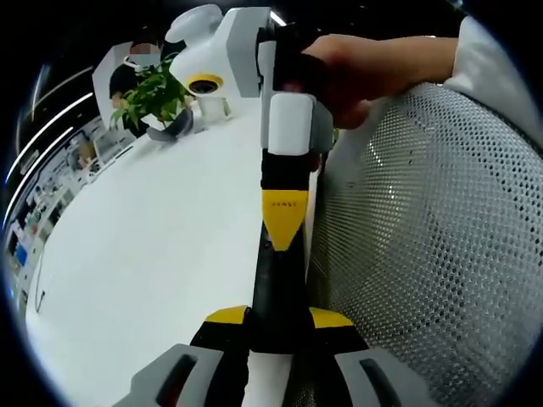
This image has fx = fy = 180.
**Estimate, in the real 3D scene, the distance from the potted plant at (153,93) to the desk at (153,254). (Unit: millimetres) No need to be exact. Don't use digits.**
five hundred fifty-six millimetres

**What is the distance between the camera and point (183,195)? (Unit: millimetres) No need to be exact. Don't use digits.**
two hundred forty-eight millimetres

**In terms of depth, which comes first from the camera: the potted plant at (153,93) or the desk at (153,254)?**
the desk

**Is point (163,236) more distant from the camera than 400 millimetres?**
nope

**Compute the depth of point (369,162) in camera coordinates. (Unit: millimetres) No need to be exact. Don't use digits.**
one hundred thirty-seven millimetres

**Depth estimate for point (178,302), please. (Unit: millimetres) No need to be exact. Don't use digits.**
one hundred thirty-three millimetres

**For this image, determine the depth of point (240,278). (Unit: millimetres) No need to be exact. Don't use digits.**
one hundred forty-nine millimetres

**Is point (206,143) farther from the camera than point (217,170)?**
yep

